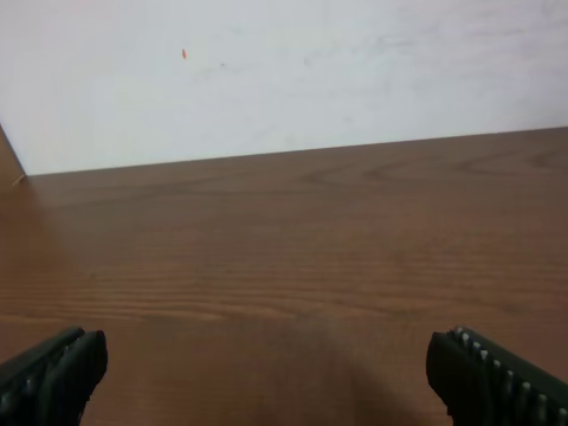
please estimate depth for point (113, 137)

631 mm

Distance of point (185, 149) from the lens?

634 mm

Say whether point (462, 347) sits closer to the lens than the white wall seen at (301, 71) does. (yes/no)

Yes

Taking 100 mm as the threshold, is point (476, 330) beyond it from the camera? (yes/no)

Yes

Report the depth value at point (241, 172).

582 mm

